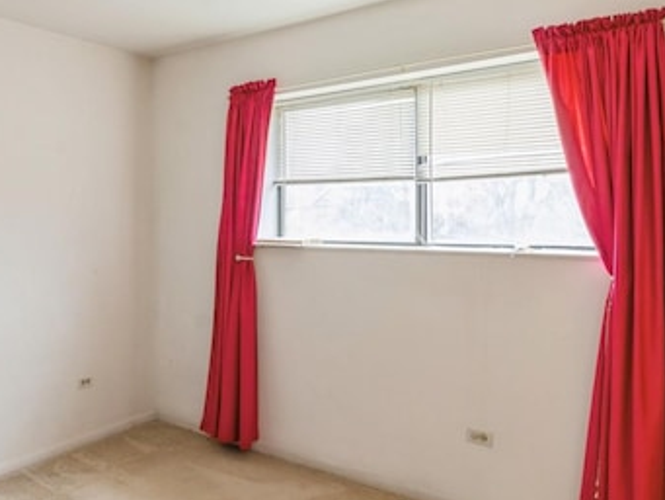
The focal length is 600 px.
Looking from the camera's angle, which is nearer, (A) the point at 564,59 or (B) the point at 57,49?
(A) the point at 564,59

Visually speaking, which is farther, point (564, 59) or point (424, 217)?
point (424, 217)

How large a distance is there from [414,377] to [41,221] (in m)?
2.17

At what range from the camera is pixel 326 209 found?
341cm

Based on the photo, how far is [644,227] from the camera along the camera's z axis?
2426 mm

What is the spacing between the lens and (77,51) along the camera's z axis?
332 centimetres

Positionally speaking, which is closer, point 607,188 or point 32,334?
point 607,188

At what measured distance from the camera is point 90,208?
11.3ft

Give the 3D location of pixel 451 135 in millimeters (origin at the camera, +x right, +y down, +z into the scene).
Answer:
(539, -542, 2985)

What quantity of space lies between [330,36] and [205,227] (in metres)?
1.35

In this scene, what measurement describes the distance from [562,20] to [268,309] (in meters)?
1.99

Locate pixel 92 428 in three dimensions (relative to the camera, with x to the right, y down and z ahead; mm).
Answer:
(-1482, 1106, 3497)

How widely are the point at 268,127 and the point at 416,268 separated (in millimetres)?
1137

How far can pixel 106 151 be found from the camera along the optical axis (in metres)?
3.54

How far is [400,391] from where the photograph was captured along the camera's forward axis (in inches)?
120

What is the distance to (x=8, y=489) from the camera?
279cm

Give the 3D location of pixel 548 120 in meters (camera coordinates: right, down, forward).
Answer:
(0.90, -0.56, 2.78)

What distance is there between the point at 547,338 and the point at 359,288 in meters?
0.88

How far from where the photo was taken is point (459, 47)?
2.86 metres

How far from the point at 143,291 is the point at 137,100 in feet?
4.17

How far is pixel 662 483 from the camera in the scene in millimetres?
2415
